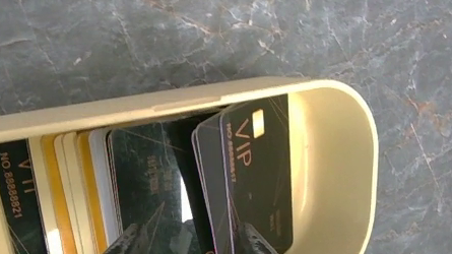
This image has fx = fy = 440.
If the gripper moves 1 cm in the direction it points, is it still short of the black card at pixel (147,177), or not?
yep
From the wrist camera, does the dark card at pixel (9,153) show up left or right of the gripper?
left
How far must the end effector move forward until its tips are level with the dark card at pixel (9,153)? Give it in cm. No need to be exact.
2 cm
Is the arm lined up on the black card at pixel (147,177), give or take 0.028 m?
yep
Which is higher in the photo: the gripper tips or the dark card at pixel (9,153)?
the dark card at pixel (9,153)
